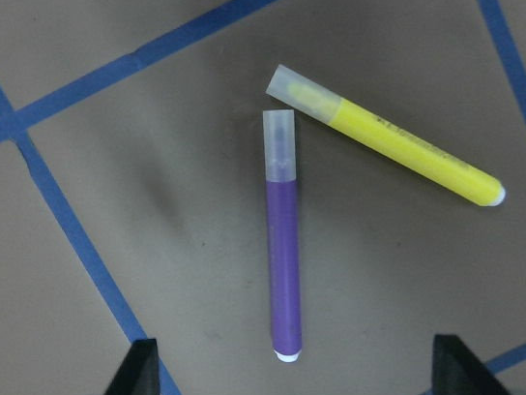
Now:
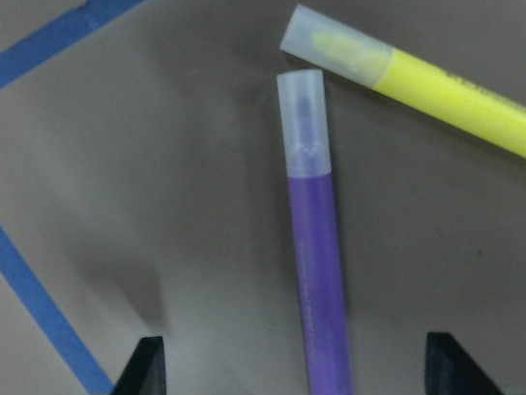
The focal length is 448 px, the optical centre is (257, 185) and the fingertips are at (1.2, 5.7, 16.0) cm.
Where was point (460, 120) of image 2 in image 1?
[385, 151]
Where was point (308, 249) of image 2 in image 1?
[277, 231]
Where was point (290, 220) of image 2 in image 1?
[266, 210]
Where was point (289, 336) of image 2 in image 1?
[260, 290]
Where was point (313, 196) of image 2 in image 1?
[282, 195]
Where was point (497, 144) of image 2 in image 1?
[412, 169]
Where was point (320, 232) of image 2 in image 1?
[285, 220]
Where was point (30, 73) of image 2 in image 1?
[94, 95]
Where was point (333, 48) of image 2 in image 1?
[301, 96]
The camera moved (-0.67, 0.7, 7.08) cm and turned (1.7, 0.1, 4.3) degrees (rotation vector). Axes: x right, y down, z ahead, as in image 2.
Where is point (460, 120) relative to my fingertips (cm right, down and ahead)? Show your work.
Same point in image 1: (385, 151)
Lens distortion: small
Without the rotation = (385, 151) rotated by (-1.7, -0.1, -4.3) degrees = (381, 155)
Parallax in x = 381 - 460 = -79 px
Pixels from centre = 381 - 257 = 124 px
Depth = (focal length · move right - pixels from centre · move ahead) / parallax = (448 · (-0.67) - 124 · 7.08) / (-79) = (-300.16 - 877.92) / (-79) = -1178.08 / (-79) = 14.9 cm
Right of the camera = (x - centre x) · depth / focal length = (460 - 257) · 14.9 / 448 = 6.8 cm
Down from the camera = (y - centre y) · depth / focal length = (120 - 185) · 14.9 / 448 = -2.2 cm
Offset = (right, down, depth) - fingertips = (6.8, -2.2, 14.9) - (1.2, 5.7, 16.0) = (5.6, -7.9, -1.1) cm
Is that point where the fingertips would close? no
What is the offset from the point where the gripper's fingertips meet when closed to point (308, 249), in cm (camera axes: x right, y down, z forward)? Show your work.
Same point in image 1: (277, 231)
Lens distortion: small
Without the rotation = (277, 231) rotated by (-1.7, -0.1, -4.3) degrees = (280, 243)
Parallax in x = 280 - 308 = -28 px
Pixels from centre = 280 - 257 = 23 px
Depth = (focal length · move right - pixels from centre · move ahead) / parallax = (448 · (-0.67) - 23 · 7.08) / (-28) = (-300.16 - 162.84) / (-28) = -463 / (-28) = 16.5 cm
Right of the camera = (x - centre x) · depth / focal length = (308 - 257) · 16.5 / 448 = 1.9 cm
Down from the camera = (y - centre y) · depth / focal length = (249 - 185) · 16.5 / 448 = 2.4 cm
Offset = (right, down, depth) - fingertips = (1.9, 2.4, 16.5) - (1.2, 5.7, 16.0) = (0.7, -3.3, 0.5) cm
Is that point where the fingertips would close? no
